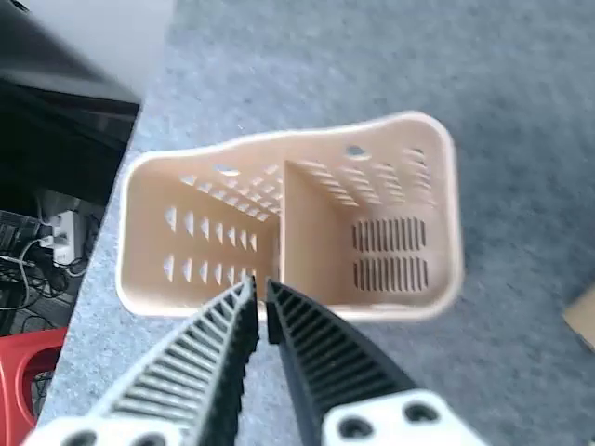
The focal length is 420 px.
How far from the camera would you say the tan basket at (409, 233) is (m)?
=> The tan basket at (409, 233) sits about 0.291 m away.
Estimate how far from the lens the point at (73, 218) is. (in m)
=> 1.203 m.
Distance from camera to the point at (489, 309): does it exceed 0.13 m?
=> yep
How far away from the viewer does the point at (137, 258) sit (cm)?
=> The camera is 21.1 cm from the point at (137, 258).
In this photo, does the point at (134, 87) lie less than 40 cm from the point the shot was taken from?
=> nope
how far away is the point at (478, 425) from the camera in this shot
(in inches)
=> Around 10.6 in.
